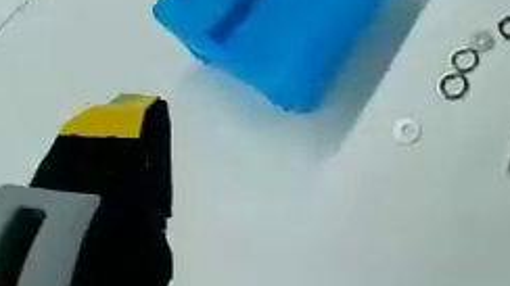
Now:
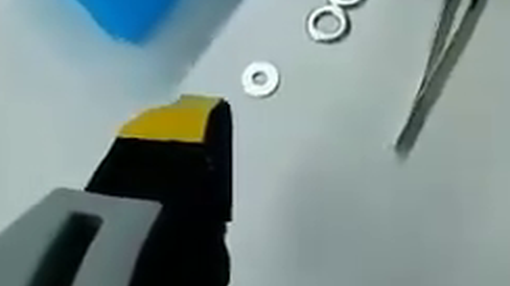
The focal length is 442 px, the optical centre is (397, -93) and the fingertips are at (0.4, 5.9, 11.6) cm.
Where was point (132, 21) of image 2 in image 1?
[301, 95]
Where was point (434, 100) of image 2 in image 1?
out of view
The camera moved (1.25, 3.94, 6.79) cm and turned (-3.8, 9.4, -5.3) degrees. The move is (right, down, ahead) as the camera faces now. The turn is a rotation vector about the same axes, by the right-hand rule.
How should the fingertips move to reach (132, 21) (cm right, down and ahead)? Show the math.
In image 1: (301, 95)
Lens distortion: too large to triangulate
Depth by eye ~ 16.2 cm
Right of the camera ~ -11.5 cm
Down from the camera ~ 5.0 cm
Offset = (right, down, depth) - fingertips = (-11.5, 5.0, 16.2) - (0.4, 5.9, 11.6) = (-11.9, -0.9, 4.6) cm
Would the fingertips close on that exact spot? no
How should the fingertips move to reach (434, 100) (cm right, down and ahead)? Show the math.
In image 1: out of view, so can't triangulate
Depth by eye ~ 16.4 cm
Right of the camera ~ 1.5 cm
Down from the camera ~ 7.7 cm
Offset = (right, down, depth) - fingertips = (1.5, 7.7, 16.4) - (0.4, 5.9, 11.6) = (1.1, 1.8, 4.8) cm
Would the fingertips close on that exact spot? no
